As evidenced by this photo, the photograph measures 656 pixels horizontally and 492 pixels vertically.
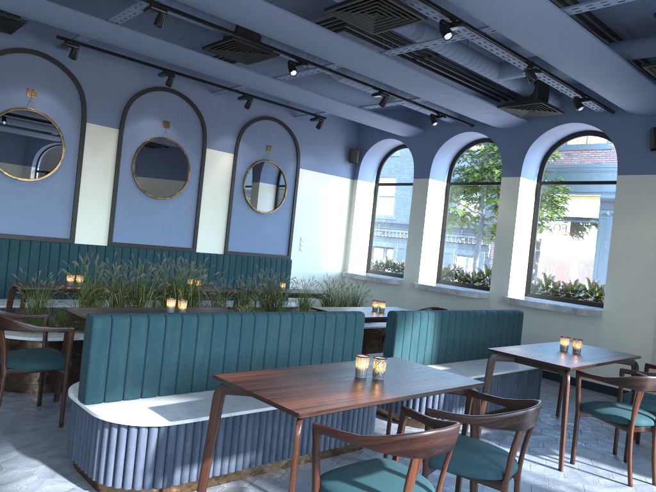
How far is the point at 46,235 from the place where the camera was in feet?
22.7

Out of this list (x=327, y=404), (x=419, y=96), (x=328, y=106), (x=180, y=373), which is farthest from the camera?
(x=328, y=106)

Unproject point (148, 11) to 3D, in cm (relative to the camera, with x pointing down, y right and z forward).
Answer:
(-210, -161, 510)

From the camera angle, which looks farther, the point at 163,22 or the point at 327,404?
the point at 163,22

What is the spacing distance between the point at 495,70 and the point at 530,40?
167 cm

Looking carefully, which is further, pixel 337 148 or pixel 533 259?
pixel 337 148

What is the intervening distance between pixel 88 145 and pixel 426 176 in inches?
198

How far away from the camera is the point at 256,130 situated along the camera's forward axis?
8.89 metres

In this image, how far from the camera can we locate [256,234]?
9.04 metres

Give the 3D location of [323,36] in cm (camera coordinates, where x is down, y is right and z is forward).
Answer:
(-199, -4, 538)

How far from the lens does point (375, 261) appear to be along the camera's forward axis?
1053 centimetres

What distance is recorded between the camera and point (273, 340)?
158 inches

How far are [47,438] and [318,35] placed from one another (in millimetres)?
4041

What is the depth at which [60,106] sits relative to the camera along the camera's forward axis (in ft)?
22.7

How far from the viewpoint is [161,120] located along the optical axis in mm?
7820

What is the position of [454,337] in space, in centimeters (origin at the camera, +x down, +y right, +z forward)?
(88, 123, 551)

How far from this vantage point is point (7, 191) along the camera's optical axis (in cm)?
661

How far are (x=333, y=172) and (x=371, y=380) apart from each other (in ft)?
23.7

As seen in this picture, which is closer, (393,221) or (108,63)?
(108,63)

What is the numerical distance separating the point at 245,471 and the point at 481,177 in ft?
22.1

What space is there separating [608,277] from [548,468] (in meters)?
3.60

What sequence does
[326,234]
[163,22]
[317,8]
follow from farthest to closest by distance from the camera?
[326,234] → [317,8] → [163,22]

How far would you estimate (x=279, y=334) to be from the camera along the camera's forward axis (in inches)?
159
